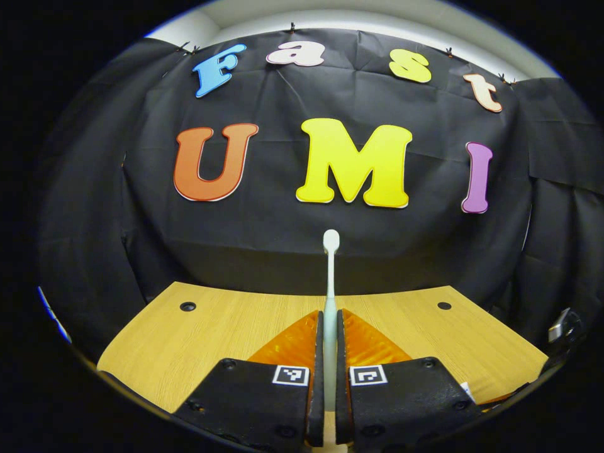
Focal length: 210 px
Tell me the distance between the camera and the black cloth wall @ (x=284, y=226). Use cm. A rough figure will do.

59 centimeters

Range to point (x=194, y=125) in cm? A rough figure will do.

56 centimeters

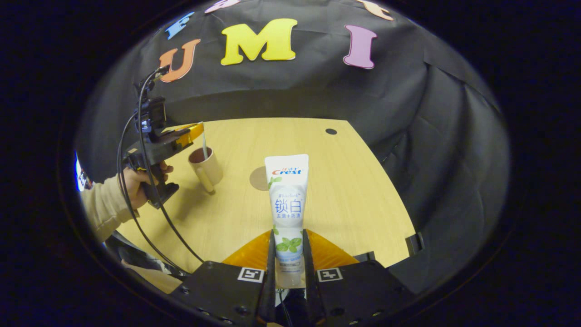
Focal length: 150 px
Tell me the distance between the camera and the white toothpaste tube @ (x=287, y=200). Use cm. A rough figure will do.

13 centimeters

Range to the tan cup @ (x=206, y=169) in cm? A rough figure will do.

33 centimeters

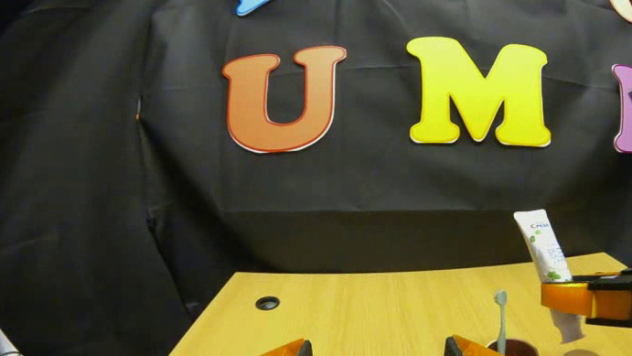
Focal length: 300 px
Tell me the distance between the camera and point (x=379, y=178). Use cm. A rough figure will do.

63 centimeters

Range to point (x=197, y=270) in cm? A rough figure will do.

72 centimeters

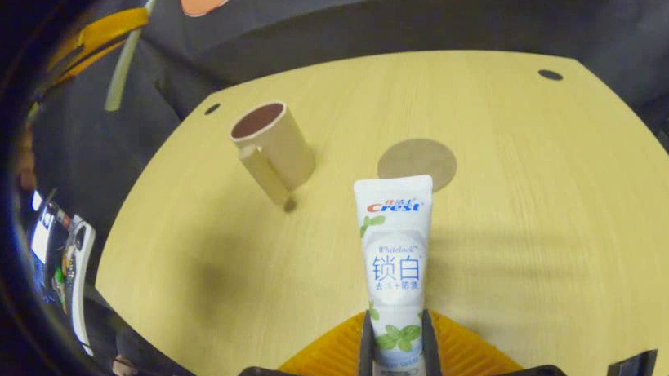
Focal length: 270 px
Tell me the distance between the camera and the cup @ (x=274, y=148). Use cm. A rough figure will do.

28 centimeters

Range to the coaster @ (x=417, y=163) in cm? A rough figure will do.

29 centimeters

